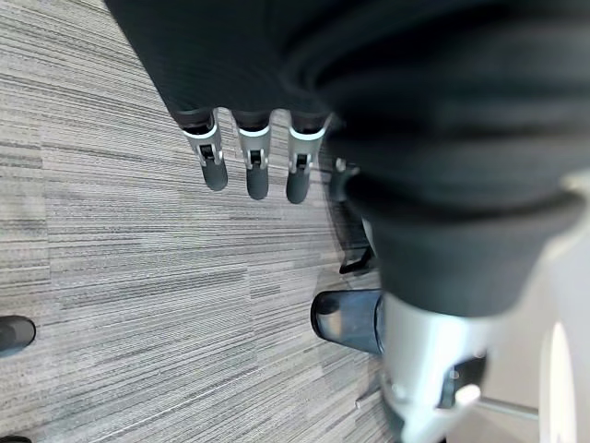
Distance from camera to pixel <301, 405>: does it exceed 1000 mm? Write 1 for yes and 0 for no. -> 0
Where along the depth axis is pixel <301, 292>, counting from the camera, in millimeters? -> 876
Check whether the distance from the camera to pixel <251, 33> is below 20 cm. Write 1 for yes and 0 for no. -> 1
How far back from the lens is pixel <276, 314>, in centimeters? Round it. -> 80
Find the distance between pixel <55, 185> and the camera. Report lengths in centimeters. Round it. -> 49
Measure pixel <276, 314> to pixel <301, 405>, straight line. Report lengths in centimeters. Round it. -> 29
